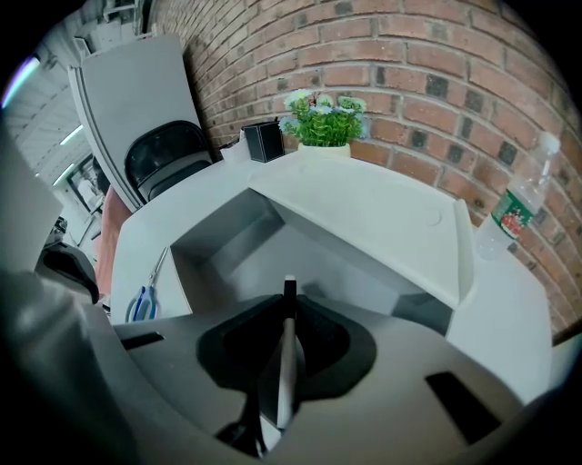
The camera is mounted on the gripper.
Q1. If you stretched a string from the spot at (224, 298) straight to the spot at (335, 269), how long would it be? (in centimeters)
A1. 13.0

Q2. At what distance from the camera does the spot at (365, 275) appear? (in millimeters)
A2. 135

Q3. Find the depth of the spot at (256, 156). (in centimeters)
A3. 41.8

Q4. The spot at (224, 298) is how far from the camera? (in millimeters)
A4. 139

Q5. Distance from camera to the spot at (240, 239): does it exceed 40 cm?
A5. no

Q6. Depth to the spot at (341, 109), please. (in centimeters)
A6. 19.9

